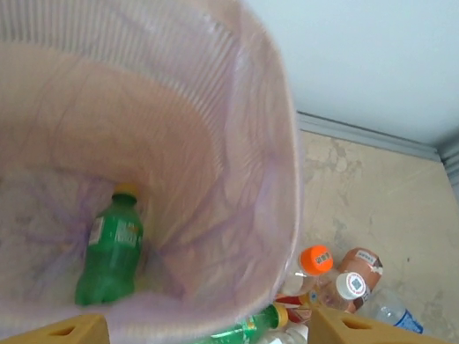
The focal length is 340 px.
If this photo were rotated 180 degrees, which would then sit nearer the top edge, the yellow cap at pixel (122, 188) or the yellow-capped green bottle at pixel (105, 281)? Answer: The yellow-capped green bottle
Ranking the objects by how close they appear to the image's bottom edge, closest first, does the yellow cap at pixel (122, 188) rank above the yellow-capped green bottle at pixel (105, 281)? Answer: No
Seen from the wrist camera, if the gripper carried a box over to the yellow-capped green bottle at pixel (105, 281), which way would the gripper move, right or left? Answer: Left
